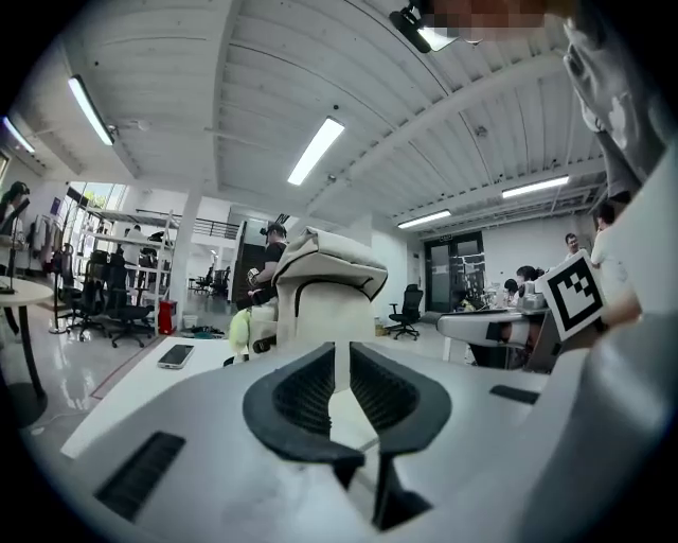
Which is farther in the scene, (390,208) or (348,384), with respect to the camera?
(390,208)

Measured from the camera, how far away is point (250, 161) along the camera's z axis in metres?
2.09

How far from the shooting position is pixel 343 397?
30.7 cm

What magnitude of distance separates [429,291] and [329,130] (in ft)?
16.77

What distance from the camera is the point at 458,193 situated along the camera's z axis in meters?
2.57

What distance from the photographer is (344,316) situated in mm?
376

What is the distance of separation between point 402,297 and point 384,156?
127.82 inches

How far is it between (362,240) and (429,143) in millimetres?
2436

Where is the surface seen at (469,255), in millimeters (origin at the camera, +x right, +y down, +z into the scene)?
(3762, -375, 3929)

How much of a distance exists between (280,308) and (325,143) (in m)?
1.74

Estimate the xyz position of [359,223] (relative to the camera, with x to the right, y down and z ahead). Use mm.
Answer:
(470, -1123, 3916)

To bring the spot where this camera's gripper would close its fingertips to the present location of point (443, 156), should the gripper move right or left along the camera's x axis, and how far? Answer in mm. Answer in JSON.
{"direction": "right", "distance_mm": 1455}

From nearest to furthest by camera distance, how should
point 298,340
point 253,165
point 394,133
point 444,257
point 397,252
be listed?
1. point 298,340
2. point 394,133
3. point 253,165
4. point 397,252
5. point 444,257

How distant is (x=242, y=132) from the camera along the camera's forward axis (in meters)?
1.50

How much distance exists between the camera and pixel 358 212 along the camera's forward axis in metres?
3.84

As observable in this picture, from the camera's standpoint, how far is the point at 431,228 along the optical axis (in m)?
4.23

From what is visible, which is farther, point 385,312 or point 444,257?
point 444,257

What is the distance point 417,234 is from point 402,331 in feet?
10.36

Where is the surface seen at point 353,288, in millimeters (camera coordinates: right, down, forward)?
(34, 58, 437)

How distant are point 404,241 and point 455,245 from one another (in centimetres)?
173.3

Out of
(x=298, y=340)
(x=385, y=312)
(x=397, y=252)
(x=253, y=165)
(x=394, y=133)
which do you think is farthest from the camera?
(x=397, y=252)

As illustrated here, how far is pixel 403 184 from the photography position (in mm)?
2588

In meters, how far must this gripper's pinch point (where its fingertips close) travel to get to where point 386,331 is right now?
3.42

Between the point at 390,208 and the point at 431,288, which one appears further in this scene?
the point at 431,288

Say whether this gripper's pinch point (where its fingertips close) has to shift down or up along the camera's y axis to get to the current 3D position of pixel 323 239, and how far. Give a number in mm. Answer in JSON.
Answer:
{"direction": "up", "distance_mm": 112}

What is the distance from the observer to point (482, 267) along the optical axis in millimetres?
3587

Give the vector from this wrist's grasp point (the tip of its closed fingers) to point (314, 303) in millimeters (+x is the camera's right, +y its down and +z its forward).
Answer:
(-67, 26, 234)
